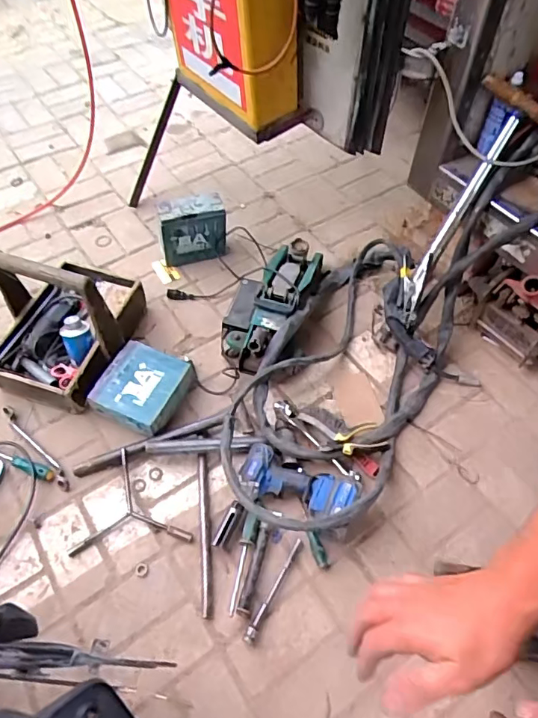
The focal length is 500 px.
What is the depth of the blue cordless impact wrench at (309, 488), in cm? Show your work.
Edge pixels: (242, 464), (349, 506)
True size across the line of sight ≈ 22.8 cm
Size in pixels = sqrt((349 - 242)^2 + (506 - 464)^2) = 115 px
Depth = focal length * true size / size in pixels = 500 * 22.8 / 115 = 99.1 cm
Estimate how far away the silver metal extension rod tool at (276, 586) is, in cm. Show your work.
Edge pixels: (299, 538), (246, 643)
True size across the line of sight ≈ 21.7 cm
Size in pixels = sqrt((299 - 246)^2 + (643 - 538)^2) = 118 px
Depth = focal length * true size / size in pixels = 500 * 21.7 / 118 = 91.9 cm
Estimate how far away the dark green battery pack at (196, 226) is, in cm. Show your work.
Edge pixels: (191, 195), (191, 263)
True size across the line of sight ≈ 18.6 cm
Size in pixels = 263 - 195 = 68 px
Depth = focal length * true size / size in pixels = 500 * 18.6 / 68 = 136.8 cm
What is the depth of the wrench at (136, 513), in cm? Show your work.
Edge pixels: (80, 542), (191, 542)
True size across the line of sight ≈ 21.9 cm
Size in pixels = 191 - 80 = 111 px
Depth = focal length * true size / size in pixels = 500 * 21.9 / 111 = 98.6 cm
